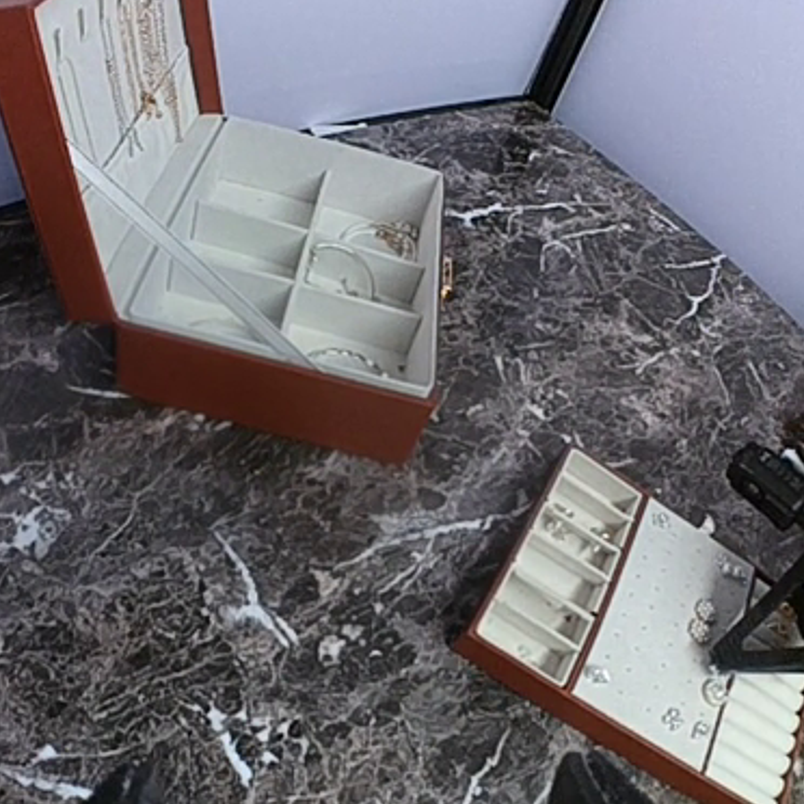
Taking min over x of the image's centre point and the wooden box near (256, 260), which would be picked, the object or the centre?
the object

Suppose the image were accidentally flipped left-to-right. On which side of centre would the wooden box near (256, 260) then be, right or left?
right

